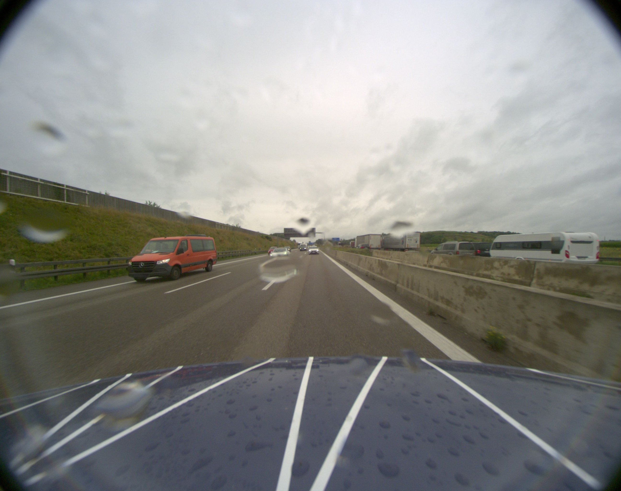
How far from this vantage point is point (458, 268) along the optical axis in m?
9.81

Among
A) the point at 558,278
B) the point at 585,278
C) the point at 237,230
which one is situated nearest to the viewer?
the point at 585,278

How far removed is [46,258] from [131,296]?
12.1 m

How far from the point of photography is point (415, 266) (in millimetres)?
13974

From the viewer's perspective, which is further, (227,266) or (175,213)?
(175,213)

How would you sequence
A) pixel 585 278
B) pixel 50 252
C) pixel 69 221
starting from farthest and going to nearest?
pixel 69 221
pixel 50 252
pixel 585 278

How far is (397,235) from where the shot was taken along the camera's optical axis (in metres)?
42.8

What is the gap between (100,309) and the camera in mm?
6440

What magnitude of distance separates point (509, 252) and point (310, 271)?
691 inches

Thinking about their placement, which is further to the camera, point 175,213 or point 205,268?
point 175,213

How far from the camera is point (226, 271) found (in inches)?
601

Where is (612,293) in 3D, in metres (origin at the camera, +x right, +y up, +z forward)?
(6.52, -0.99, 4.72)

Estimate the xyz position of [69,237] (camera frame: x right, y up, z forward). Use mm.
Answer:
(-19407, 815, 17462)

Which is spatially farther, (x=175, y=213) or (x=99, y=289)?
(x=175, y=213)

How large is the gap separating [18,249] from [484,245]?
107 feet

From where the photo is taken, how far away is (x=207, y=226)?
48.2 metres

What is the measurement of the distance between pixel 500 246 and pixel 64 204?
134ft

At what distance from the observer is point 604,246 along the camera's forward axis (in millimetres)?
14031

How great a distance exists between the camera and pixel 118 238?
21585 millimetres

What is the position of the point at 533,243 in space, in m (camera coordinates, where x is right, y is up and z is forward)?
(17.04, 0.31, 16.72)

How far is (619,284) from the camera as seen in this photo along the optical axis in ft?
15.3

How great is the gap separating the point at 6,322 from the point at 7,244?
13.8 metres

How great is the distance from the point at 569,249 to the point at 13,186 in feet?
139
